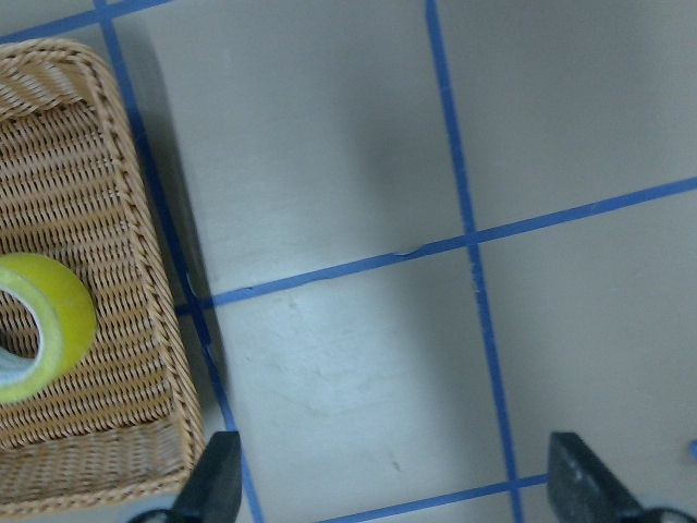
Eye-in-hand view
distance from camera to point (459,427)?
Its depth is about 0.460 m.
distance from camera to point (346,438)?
Its depth is about 0.462 m.
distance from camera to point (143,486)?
Its depth is about 0.401 m.
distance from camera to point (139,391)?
Its depth is about 0.439 m.
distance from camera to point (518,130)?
Its depth is about 0.406 m.
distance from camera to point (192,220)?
Its depth is about 0.420 m.
